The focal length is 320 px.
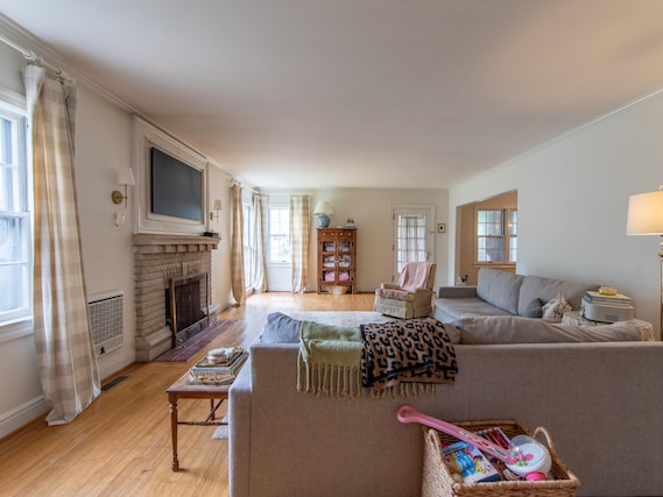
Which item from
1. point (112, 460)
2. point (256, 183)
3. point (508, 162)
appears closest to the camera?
point (112, 460)

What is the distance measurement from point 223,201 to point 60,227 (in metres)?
3.33

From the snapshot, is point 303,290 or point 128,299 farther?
point 303,290

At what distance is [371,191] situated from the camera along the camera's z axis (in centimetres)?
722

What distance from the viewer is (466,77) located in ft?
7.45

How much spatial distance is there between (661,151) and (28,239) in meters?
4.62

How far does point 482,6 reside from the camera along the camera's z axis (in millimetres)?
1575

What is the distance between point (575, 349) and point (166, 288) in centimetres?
367

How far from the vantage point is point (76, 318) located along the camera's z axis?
2.27m

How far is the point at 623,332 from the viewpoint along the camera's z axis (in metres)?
1.55

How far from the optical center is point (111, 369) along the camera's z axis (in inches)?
115

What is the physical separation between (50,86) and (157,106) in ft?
2.96

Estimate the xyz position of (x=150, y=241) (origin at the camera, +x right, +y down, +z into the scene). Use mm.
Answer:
(-1737, -68, 3202)

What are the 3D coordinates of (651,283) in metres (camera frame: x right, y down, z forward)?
(2.58, 0.28, 2.51)

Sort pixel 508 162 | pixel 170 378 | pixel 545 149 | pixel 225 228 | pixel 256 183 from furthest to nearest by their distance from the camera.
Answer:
pixel 256 183, pixel 225 228, pixel 508 162, pixel 545 149, pixel 170 378

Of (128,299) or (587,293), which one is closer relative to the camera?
(587,293)

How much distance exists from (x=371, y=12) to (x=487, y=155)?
3319 mm

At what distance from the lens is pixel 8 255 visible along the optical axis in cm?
213

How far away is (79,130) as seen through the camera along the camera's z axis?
2562 millimetres

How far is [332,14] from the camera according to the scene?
1677mm

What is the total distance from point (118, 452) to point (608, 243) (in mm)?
4078

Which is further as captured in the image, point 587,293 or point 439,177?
point 439,177

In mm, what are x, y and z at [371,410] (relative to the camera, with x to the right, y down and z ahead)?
(175, 706, 1409)
